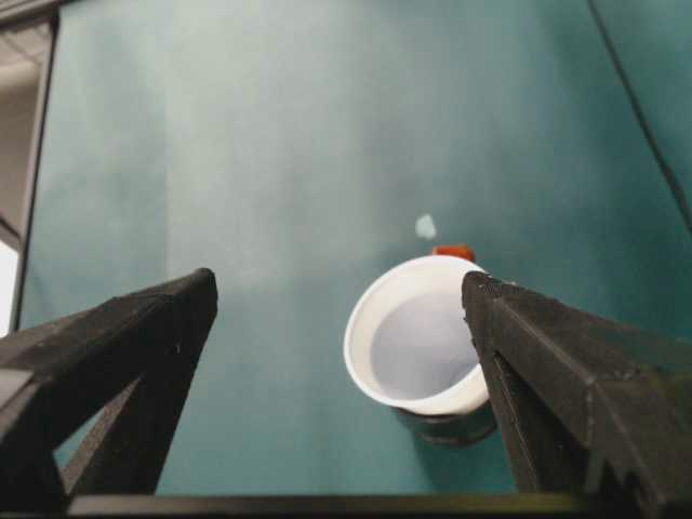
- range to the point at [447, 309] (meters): 0.36
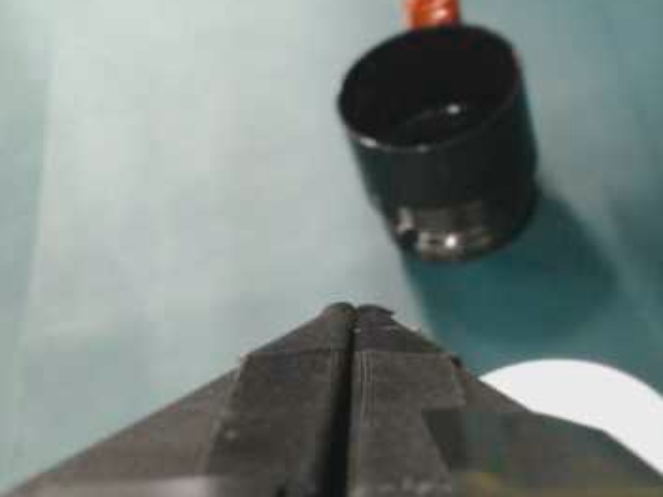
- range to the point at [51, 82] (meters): 0.63
